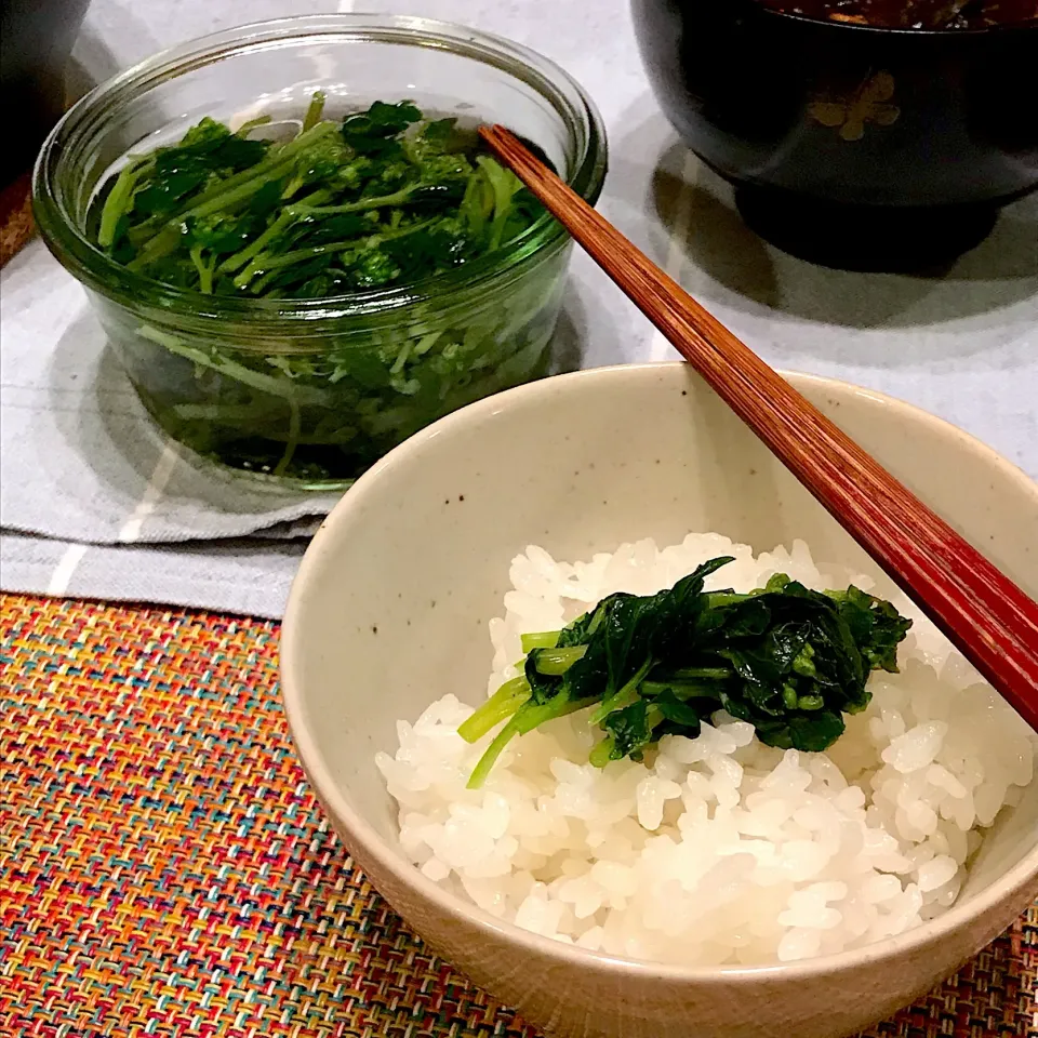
Question: What's the 3D distance the glass jar at pixel x=328, y=344 to the blanched greens on rice at pixel x=702, y=666 (centimetres)? Return JSON.
Answer: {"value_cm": 9.8}

Question: Let me know whether the glass jar at pixel x=328, y=344 exceeds 6cm in width. Return JSON.
Answer: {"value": true}

Question: Could you figure out which of the glass jar at pixel x=328, y=344 and the blanched greens on rice at pixel x=702, y=666 is farther away? Return JSON.
Answer: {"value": "glass jar"}

Question: The length of the blanched greens on rice at pixel x=702, y=666 is what (centimetres)? Return JSON.
Answer: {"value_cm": 6.6}

